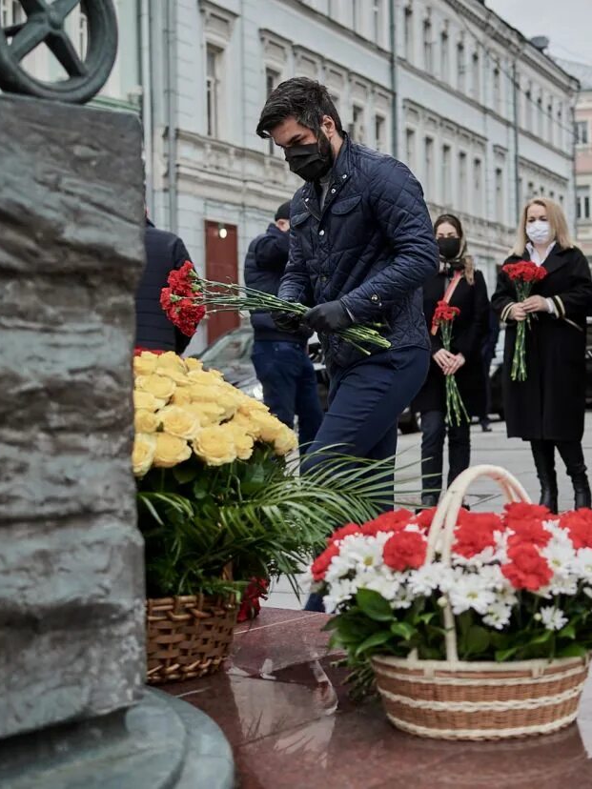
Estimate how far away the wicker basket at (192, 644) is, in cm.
347.3
